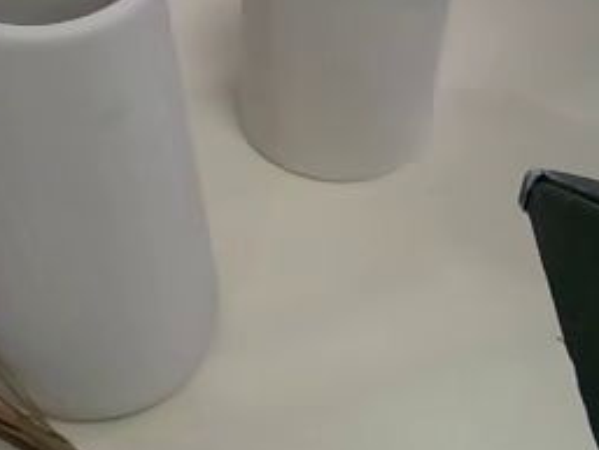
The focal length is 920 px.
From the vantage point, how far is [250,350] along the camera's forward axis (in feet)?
1.008

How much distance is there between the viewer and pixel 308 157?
353 millimetres

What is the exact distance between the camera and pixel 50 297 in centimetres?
24.0

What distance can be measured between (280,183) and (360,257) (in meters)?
0.046

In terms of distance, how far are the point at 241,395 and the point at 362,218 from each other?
0.294 ft

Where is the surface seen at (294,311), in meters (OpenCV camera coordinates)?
(-0.003, 0.029, 0.320)

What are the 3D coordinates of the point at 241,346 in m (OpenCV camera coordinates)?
(-0.020, 0.039, 0.308)

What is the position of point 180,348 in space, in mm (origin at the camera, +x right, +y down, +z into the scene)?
(-37, 38, 287)

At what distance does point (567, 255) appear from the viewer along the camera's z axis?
0.338ft

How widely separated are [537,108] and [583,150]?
1.08 inches

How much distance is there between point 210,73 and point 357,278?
0.404 feet

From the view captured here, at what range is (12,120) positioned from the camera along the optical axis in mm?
204

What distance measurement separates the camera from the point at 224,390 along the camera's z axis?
0.972 ft

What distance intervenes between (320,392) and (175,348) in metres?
0.048

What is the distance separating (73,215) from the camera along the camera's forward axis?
22.7cm

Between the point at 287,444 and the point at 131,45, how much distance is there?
13.5 cm

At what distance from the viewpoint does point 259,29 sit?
325 mm

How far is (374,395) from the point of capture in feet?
0.979
